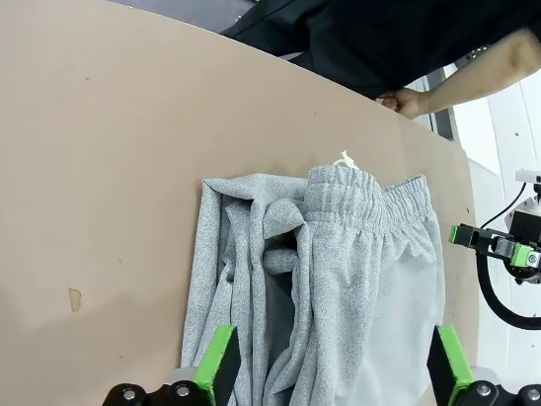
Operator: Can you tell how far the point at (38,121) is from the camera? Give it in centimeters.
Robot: About 16.6cm
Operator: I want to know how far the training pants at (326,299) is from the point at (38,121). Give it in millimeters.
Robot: About 195mm
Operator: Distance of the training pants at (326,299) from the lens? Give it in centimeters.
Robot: About 20.3cm
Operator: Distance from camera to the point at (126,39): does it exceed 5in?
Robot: Yes
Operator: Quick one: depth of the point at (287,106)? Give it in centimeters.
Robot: About 31.1cm
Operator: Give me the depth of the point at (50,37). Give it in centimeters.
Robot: About 17.2cm
